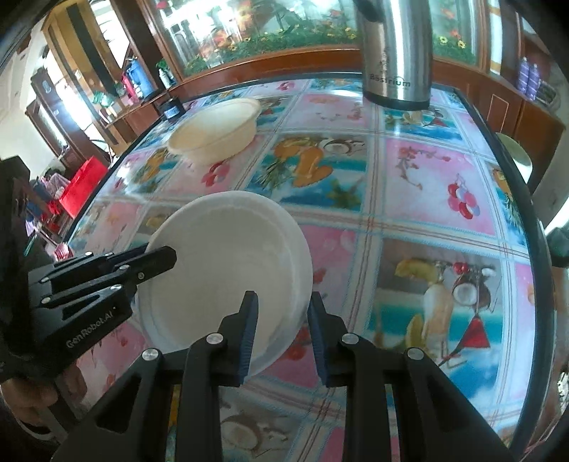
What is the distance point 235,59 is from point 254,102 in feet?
3.53

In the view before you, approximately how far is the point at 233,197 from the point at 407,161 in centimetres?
19.1

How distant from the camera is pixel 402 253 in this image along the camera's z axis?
15.4 centimetres

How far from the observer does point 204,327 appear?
0.14 m

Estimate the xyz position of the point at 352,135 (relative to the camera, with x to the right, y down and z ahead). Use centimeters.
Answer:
(8.9, -13.4, 24.7)

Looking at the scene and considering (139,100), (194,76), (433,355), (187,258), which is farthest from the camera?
(139,100)

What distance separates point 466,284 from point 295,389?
151 mm

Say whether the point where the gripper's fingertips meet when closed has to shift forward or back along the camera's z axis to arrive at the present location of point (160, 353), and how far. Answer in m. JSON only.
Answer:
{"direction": "back", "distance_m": 0.065}

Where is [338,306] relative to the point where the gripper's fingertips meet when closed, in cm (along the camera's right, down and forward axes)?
(3.8, 1.0, 1.8)

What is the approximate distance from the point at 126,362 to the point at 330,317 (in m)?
0.21

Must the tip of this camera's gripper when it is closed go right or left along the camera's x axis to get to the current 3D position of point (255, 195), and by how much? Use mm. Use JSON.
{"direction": "left", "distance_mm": 19}

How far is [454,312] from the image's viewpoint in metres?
0.12

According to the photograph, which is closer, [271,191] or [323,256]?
[323,256]

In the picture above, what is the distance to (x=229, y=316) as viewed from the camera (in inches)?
3.60

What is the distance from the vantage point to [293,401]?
4.63 inches

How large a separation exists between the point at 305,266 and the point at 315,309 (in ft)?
0.08

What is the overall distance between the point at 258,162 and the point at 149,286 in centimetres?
18.8

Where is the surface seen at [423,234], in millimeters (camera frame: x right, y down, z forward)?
(119, -6, 157)

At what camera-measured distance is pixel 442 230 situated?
0.503 ft

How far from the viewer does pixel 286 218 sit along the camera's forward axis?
0.13 meters

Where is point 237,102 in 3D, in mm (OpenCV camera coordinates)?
(-71, -218, 293)

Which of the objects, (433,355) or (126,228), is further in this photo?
(126,228)

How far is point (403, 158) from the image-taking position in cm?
20.7

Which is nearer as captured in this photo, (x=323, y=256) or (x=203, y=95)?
(x=323, y=256)

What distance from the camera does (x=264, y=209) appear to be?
5.38 inches

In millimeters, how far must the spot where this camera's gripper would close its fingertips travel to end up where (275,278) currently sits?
16

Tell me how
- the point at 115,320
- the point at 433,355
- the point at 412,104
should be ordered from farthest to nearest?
the point at 412,104 → the point at 433,355 → the point at 115,320
